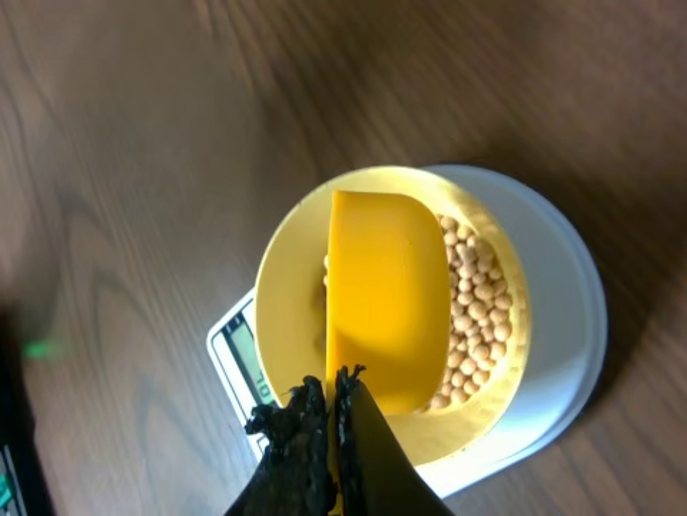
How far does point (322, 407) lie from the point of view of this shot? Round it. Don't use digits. nine centimetres
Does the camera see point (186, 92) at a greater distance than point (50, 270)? no
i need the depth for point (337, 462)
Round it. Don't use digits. seven centimetres
